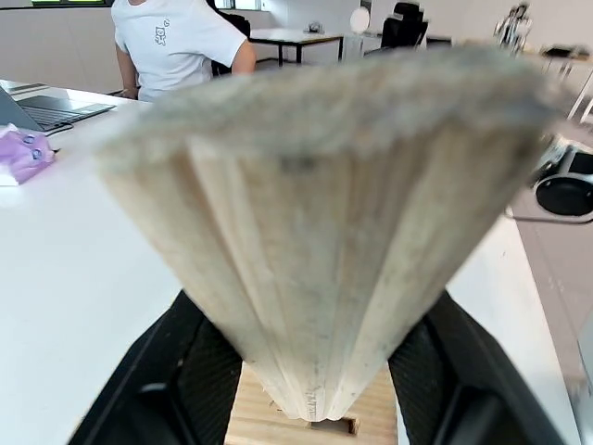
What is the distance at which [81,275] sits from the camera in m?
0.360

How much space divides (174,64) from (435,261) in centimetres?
140.8

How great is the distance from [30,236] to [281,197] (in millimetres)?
552

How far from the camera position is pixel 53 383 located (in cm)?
25.9

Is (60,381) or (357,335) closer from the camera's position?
(357,335)

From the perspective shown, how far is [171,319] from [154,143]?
0.039 m

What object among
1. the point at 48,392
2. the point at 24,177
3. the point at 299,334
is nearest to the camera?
the point at 299,334

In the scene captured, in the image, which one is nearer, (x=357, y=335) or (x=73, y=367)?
(x=357, y=335)

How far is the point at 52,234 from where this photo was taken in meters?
0.421

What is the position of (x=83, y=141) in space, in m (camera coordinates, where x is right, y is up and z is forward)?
(-0.549, 0.244, 0.692)

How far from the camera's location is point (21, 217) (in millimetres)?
451

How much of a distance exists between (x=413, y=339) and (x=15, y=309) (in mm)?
441

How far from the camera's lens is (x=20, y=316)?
0.310 meters

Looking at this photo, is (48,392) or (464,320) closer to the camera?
(464,320)

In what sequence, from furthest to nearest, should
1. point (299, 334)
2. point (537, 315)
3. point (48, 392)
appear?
point (537, 315) > point (48, 392) > point (299, 334)

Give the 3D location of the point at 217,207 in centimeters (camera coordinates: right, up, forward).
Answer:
(-1.4, 0.5, 4.3)

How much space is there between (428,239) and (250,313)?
0.124ft

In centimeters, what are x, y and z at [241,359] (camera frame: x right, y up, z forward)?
(-1.9, -3.4, 8.0)

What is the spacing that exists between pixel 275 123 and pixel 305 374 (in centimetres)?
6.5

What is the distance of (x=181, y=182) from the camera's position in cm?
4.1

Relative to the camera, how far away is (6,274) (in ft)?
1.168

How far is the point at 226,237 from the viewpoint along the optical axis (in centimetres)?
4.6

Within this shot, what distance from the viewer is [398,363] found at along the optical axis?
0.250 feet
